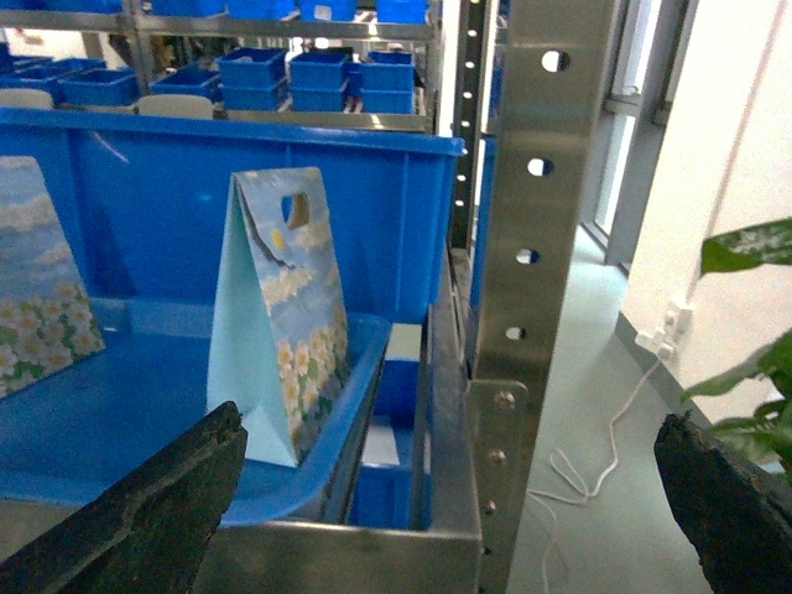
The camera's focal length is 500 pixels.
Tell me which way, left or right, the TCP should go for the flower gift bag @ [279, 361].
Left
Tell me whether the jaws would still fall short of the flower gift bag @ [279, 361] once pushed 20 centimetres along their axis. (Y/N)
N
